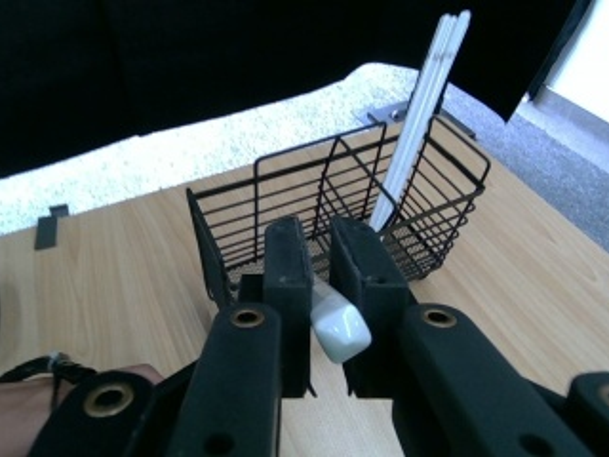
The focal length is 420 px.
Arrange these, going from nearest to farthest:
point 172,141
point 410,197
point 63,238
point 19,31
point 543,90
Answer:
point 63,238
point 410,197
point 19,31
point 172,141
point 543,90

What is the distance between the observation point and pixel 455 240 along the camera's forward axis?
0.441 m

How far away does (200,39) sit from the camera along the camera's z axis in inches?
45.14

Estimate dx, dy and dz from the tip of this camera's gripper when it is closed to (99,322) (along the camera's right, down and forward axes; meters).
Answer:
(-0.184, 0.077, 0.243)

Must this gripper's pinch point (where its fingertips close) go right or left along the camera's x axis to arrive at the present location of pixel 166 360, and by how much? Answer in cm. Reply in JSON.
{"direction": "left", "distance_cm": 11.7}

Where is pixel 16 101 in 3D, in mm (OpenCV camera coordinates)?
(-716, -315, 978)

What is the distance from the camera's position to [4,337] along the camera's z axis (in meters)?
0.340

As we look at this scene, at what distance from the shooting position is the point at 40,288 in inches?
14.73

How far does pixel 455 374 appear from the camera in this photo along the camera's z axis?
59mm

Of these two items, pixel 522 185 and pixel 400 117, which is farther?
pixel 400 117

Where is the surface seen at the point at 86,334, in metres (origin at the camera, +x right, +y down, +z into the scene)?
(-0.190, 0.092, 0.348)

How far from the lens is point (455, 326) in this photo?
0.227 feet

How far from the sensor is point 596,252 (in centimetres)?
44.1

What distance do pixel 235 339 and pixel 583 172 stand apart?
1.776m

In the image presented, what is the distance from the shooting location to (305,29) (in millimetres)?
1333

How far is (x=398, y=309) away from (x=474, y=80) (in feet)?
4.863

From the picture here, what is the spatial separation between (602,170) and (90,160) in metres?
1.828

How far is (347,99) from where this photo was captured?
1.737 m

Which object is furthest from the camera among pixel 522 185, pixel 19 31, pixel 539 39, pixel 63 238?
pixel 539 39

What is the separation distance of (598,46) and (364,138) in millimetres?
1483

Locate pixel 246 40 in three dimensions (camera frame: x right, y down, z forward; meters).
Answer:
(-0.176, -0.565, 1.234)

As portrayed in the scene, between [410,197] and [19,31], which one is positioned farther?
[19,31]

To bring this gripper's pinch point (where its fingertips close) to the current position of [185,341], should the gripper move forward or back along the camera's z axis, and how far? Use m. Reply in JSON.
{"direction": "forward", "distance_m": 0.237}

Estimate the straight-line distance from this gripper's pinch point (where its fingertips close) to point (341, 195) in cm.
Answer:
36.3

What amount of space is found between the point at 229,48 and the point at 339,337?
4.231ft

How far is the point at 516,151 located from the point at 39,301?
5.360ft

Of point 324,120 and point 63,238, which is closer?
point 63,238
